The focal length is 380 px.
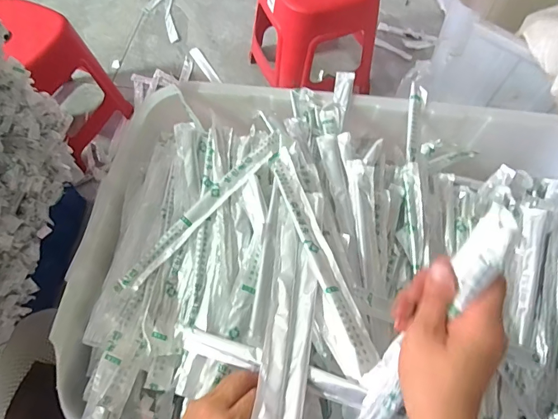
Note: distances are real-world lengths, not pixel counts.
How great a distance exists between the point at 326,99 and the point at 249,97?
12.0cm

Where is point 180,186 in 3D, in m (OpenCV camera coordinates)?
(-0.129, -0.031, 0.490)

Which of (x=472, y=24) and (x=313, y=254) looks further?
(x=472, y=24)

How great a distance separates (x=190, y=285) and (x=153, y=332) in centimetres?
6.4

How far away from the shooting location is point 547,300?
0.545m

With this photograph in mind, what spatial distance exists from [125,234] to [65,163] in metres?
0.310

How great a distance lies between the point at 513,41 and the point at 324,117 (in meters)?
0.360

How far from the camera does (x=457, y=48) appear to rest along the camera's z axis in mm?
762

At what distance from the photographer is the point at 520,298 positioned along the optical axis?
546 millimetres

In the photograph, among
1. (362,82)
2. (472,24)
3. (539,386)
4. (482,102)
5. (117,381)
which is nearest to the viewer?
(117,381)

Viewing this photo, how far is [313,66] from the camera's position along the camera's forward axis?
1188 millimetres

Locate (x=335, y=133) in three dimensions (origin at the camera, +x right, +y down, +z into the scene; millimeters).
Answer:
(81, -111, 562)

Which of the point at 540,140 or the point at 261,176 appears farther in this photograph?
the point at 540,140

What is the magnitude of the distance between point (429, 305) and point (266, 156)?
28.7cm

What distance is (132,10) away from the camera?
1257mm

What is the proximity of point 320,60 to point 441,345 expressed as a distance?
3.549 ft

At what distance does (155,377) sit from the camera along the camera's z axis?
0.431 meters

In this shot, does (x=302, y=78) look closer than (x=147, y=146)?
No

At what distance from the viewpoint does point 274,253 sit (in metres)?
0.439

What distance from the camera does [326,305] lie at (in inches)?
15.81

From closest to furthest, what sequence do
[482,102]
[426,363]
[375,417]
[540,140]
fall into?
[426,363] < [375,417] < [540,140] < [482,102]

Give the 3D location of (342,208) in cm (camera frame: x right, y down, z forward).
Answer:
(8.0, -0.2, 50.1)

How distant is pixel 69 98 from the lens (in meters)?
1.101
